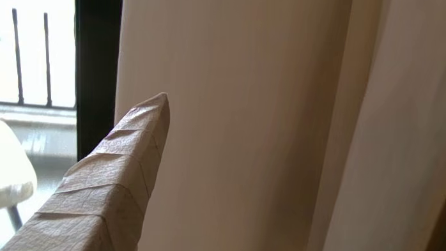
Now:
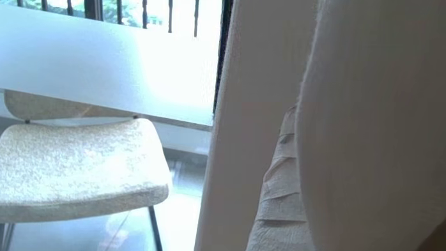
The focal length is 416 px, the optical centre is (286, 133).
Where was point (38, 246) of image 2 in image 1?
out of view
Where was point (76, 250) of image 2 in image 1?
out of view
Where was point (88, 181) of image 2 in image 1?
out of view
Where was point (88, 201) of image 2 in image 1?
out of view
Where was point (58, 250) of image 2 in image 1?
out of view
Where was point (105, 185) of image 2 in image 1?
out of view
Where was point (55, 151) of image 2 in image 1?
out of view
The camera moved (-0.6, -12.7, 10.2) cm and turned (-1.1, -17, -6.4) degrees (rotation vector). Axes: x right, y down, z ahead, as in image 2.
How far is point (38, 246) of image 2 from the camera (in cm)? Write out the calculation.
In image 1: out of view, so can't triangulate
Depth by eye ≈ 163.3 cm
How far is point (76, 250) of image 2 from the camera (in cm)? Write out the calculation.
In image 1: out of view, so can't triangulate
Depth by eye ≈ 164.6 cm
